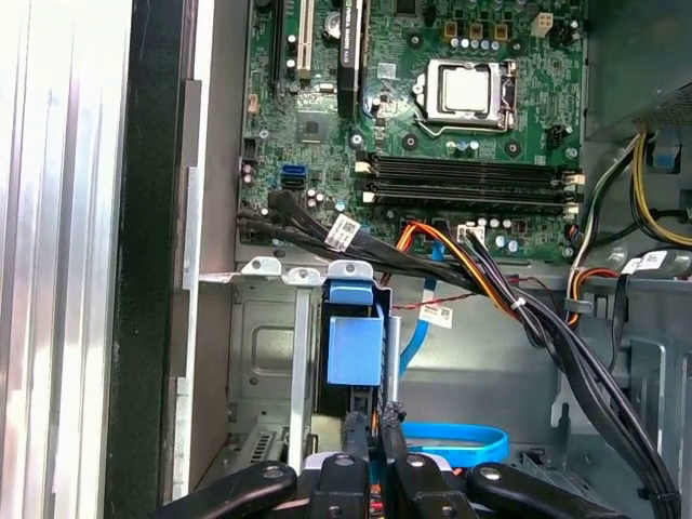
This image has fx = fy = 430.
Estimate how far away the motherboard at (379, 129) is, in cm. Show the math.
Physical size ≈ 24.4 cm
Edge pixels: (245, 129), (580, 131)
Size in pixels = √((580 - 245)² + (131 - 129)²) = 335 px
Distance = focal length · physical size / size in pixels = 430 · 24.4 / 335 = 31.3 cm
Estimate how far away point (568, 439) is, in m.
0.312
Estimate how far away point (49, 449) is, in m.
0.320
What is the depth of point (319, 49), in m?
0.307
